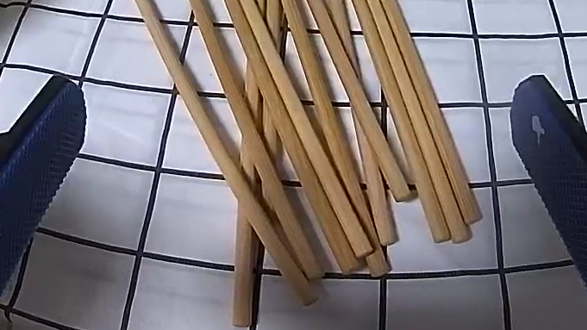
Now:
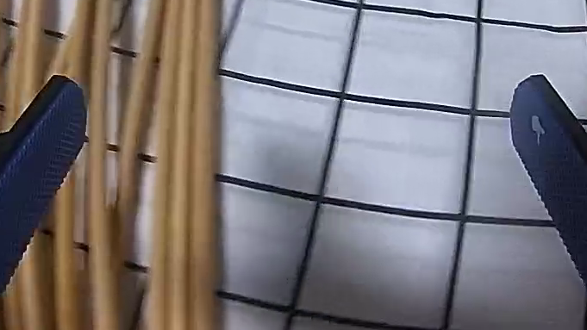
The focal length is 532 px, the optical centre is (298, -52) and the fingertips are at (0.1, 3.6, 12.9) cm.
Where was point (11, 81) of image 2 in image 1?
[222, 6]
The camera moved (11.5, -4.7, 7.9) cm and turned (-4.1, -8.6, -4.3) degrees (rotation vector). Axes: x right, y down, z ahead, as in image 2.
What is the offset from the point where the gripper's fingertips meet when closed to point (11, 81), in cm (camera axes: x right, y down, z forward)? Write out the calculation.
In image 1: (222, 6)
Lens distortion: too large to triangulate
Depth by eye ≈ 18.3 cm
Right of the camera ≈ -11.3 cm
Down from the camera ≈ 5.2 cm
Offset = (right, down, depth) - fingertips = (-11.3, 5.2, 18.3) - (0.1, 3.6, 12.9) = (-11.4, 1.6, 5.4) cm
Between the fingers? no
